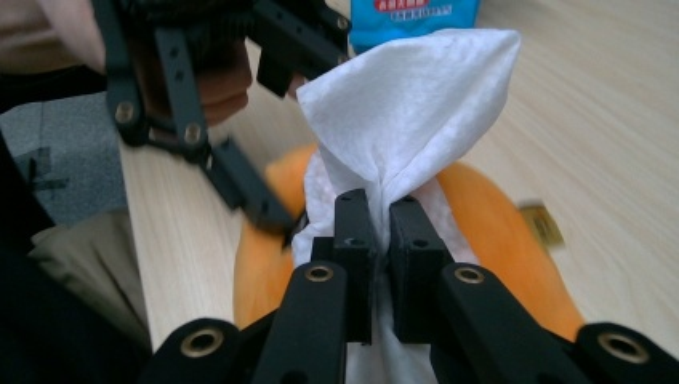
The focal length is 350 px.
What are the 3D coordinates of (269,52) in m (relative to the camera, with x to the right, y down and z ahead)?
(-0.033, -0.067, 0.165)

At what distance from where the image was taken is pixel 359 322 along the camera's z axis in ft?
0.244

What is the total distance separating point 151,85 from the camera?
5.64 inches

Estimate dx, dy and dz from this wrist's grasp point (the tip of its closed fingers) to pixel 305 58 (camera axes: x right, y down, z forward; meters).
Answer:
(-0.024, -0.068, 0.047)

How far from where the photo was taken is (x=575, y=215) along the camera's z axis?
0.739 ft

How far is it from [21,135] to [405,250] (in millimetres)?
1724

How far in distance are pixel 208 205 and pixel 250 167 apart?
131mm

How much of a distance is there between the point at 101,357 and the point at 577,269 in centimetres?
32.2

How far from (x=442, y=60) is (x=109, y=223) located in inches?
14.08

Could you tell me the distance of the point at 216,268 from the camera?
0.700 feet

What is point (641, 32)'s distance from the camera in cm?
35.0

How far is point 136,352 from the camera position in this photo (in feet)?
0.887

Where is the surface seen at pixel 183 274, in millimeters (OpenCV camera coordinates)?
(-95, 50, 211)

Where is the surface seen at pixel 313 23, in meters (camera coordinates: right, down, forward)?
(-0.012, -0.081, 0.165)

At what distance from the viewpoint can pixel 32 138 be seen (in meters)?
1.281

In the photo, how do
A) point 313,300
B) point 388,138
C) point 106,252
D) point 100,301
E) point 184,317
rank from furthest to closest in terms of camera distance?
point 106,252
point 100,301
point 184,317
point 388,138
point 313,300

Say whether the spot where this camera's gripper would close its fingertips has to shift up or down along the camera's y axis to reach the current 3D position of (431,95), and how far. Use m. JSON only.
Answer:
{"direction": "up", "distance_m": 0.033}

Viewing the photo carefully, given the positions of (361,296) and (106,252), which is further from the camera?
(106,252)

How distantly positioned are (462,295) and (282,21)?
13.9 cm

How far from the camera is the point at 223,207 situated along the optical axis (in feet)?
0.791

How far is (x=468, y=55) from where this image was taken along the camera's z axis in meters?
0.092

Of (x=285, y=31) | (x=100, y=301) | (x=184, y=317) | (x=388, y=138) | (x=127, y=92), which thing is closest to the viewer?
(x=388, y=138)

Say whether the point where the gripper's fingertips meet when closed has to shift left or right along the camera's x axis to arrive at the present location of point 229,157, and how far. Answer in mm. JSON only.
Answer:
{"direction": "left", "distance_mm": 49}

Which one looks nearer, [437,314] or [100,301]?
[437,314]

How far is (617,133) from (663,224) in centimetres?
8.3

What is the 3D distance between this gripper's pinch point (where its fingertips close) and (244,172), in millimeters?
47

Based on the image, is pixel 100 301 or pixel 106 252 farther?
pixel 106 252
